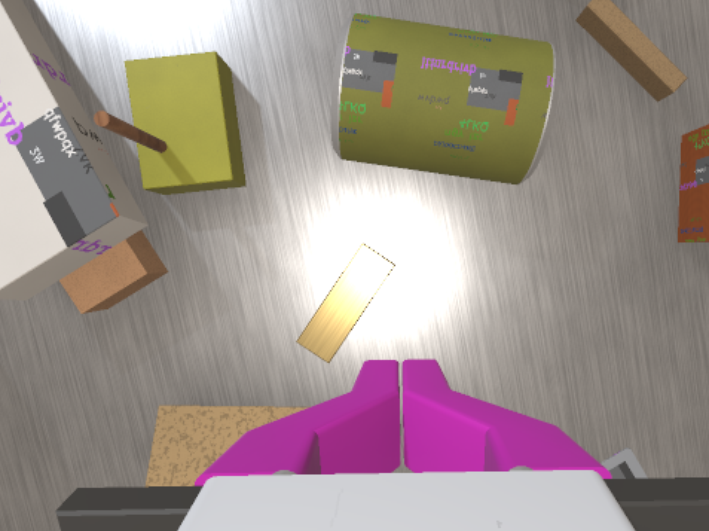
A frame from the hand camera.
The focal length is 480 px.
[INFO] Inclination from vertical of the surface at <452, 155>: 32 degrees
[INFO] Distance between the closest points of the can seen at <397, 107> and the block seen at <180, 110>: 62 millimeters
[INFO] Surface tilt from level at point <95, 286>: 0 degrees
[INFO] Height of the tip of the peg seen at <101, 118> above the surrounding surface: 57 millimeters
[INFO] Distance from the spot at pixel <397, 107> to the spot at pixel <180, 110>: 132 millimeters
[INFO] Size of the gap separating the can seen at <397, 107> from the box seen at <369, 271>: 46 millimeters
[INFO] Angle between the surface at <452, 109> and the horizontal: 20 degrees
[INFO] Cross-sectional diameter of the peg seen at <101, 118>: 7 millimeters
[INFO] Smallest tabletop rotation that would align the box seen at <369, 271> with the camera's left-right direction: 56 degrees
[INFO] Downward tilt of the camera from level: 85 degrees
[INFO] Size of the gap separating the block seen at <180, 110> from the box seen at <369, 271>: 82 millimeters
